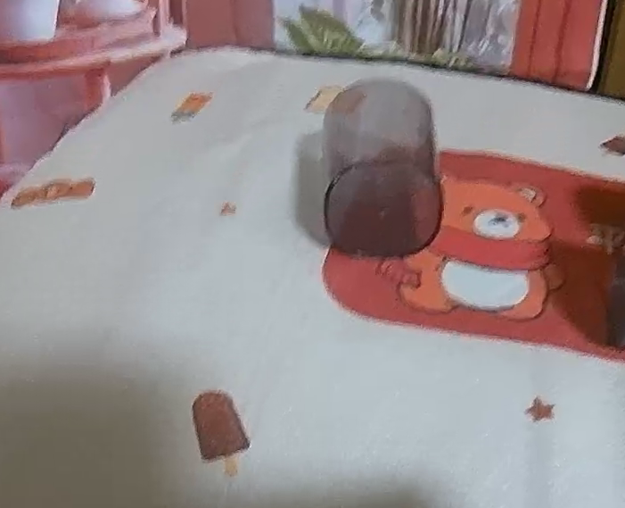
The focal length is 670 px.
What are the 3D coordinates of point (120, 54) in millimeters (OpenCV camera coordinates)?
(-241, -252, 777)

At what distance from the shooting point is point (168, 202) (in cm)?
40.6

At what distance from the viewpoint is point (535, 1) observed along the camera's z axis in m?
0.65

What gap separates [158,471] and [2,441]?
0.08 m

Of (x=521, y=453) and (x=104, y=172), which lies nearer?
(x=521, y=453)

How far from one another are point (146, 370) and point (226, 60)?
380mm

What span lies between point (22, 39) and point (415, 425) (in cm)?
74.3

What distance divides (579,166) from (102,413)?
339mm

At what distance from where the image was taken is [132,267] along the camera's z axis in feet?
1.18

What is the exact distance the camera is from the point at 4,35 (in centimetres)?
76.1

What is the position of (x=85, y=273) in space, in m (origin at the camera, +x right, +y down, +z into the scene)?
(-0.127, 0.007, 0.357)

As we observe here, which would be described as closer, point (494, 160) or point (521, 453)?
point (521, 453)

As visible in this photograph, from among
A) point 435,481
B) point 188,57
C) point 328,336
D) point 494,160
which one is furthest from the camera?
point 188,57

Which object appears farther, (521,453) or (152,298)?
(152,298)

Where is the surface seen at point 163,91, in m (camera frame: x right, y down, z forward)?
(-0.130, -0.142, 0.553)

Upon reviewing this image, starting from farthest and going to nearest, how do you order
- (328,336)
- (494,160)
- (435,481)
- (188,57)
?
1. (188,57)
2. (494,160)
3. (328,336)
4. (435,481)

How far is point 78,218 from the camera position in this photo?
40.2cm

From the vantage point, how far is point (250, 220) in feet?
1.26

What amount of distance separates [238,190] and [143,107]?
0.17 metres

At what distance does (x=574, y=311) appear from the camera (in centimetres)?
31.4

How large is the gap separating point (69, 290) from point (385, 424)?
190mm

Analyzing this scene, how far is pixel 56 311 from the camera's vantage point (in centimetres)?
33.4

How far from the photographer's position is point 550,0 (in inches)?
25.43
